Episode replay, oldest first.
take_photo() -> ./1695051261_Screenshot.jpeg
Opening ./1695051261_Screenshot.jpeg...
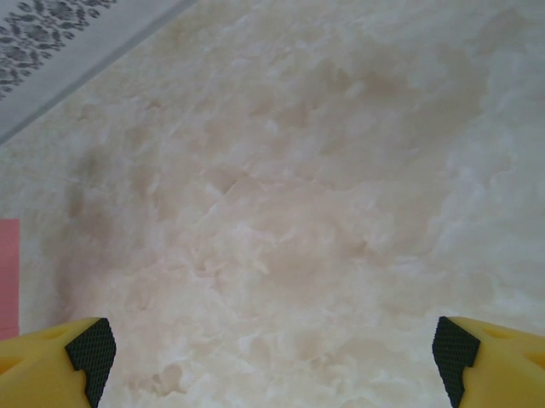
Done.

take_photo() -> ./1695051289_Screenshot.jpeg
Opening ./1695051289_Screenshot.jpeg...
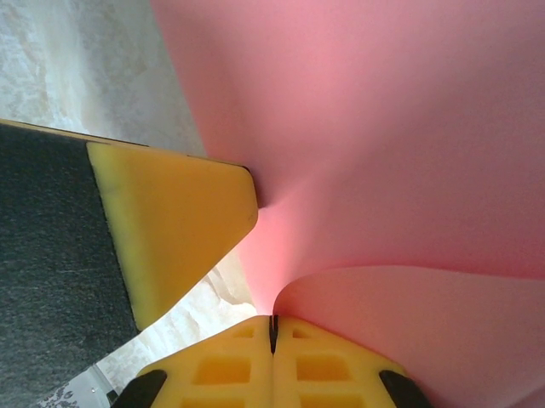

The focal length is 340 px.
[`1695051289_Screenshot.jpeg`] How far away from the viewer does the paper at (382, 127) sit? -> 5.9 centimeters
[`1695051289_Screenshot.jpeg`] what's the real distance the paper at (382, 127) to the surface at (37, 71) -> 23.1 centimeters
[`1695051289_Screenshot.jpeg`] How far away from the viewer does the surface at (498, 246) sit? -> 5.2 centimeters
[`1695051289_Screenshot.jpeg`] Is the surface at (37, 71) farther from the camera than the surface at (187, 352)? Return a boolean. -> true
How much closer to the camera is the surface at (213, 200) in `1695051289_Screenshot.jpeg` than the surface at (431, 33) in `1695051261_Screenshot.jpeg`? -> 18.3 centimeters
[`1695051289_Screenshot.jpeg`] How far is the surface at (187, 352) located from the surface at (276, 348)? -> 1.9 centimeters
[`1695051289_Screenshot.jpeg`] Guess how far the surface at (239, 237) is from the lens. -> 8.0 centimeters
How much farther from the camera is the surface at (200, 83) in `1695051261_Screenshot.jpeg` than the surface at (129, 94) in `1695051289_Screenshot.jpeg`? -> 25.1 centimeters
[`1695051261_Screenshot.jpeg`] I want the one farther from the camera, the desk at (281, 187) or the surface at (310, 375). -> the desk at (281, 187)
